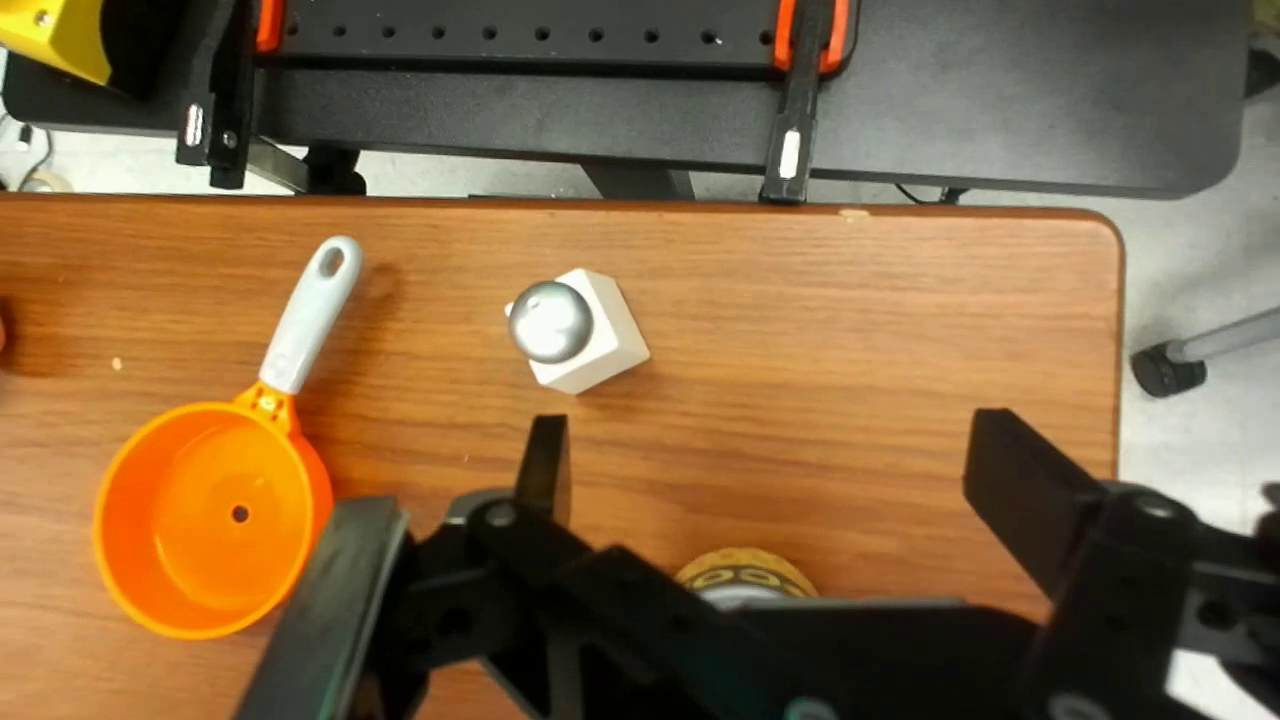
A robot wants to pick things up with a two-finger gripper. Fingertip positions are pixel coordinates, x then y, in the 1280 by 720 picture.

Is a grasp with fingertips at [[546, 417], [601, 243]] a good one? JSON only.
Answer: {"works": true}

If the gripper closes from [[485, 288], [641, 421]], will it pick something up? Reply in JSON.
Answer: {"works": true}

